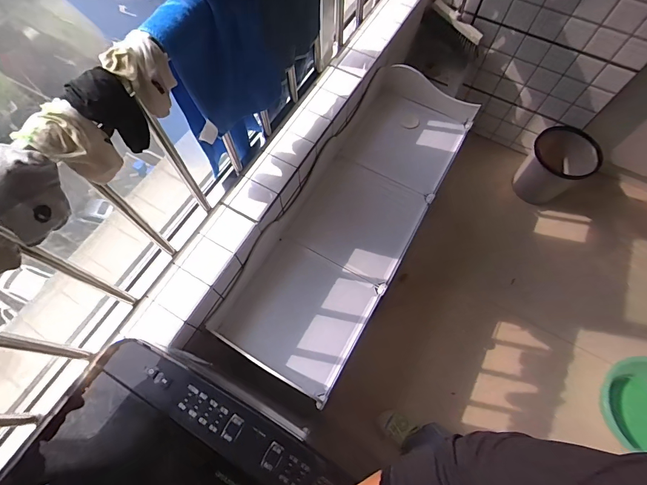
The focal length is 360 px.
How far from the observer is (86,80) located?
1.431ft

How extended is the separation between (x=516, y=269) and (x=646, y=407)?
59.3 centimetres

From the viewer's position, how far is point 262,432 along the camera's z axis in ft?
1.663

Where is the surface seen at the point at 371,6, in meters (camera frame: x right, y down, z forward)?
(0.149, -0.745, 1.112)

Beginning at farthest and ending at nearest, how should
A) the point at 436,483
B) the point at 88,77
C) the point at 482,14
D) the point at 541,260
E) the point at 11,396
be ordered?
the point at 541,260
the point at 482,14
the point at 11,396
the point at 88,77
the point at 436,483

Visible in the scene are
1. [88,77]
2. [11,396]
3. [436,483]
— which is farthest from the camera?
[11,396]

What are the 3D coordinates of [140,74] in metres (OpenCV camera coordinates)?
(-0.247, -0.228, 0.468)

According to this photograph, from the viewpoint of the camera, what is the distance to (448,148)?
1242mm

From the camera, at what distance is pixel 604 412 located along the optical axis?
3.872 feet

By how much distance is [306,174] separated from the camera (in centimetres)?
106.7

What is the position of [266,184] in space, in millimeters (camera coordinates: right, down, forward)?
(-162, -164, 991)

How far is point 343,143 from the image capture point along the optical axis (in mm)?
1208

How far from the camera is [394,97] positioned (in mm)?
1194

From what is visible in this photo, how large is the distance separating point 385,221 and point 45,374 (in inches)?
37.54

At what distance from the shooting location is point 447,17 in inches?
49.57

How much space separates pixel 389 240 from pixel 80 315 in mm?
853

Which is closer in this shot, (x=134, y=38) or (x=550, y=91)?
(x=134, y=38)

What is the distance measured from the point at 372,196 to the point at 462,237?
2.203 feet

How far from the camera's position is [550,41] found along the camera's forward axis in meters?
1.204

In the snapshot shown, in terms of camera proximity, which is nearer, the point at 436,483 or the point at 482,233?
the point at 436,483

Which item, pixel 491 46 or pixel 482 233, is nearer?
pixel 491 46

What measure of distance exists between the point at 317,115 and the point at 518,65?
0.852m

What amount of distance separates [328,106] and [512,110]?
0.905m
